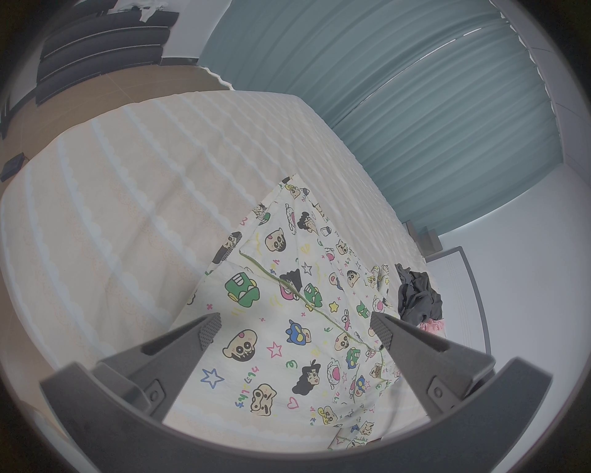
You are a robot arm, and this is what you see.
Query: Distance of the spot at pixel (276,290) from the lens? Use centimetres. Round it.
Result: 24 cm.
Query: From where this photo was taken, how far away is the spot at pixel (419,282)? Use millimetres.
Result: 689 mm.
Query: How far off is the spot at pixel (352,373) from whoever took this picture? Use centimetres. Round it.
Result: 27 cm.
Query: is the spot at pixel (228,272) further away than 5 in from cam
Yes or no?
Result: Yes.
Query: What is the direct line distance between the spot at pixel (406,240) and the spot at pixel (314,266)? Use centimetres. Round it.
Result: 116 cm.
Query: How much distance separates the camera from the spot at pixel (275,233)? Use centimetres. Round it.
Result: 29 cm.
